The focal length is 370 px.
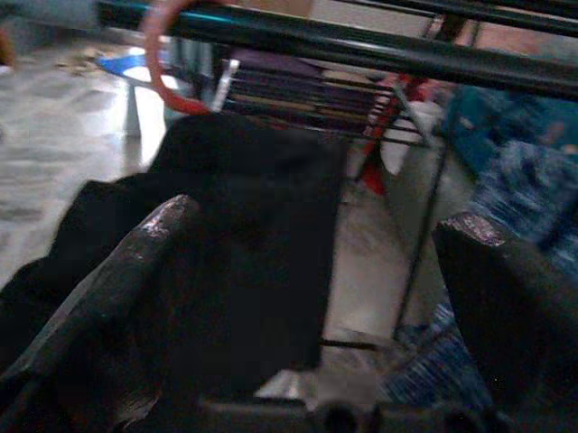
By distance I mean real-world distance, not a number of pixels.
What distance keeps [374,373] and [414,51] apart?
825 millimetres

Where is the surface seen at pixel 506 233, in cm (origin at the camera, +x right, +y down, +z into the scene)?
(4.8, 0.5, 8.1)

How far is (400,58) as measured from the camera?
0.17m

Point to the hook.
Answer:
[153,59]

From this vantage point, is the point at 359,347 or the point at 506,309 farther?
the point at 359,347

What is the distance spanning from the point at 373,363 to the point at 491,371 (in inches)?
34.16

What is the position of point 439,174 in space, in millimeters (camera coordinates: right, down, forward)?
(302, -73, 735)

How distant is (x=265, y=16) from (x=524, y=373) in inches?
6.44

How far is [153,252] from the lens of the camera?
0.07 m

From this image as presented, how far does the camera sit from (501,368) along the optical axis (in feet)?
0.24

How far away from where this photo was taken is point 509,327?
70 mm

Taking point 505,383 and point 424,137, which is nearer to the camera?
point 505,383

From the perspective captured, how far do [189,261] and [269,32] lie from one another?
4.95 inches

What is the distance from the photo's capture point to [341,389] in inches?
31.88

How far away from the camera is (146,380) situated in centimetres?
6.9

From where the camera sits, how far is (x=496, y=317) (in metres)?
0.07

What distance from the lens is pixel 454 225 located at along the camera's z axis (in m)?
0.09

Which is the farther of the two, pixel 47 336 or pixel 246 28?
pixel 246 28
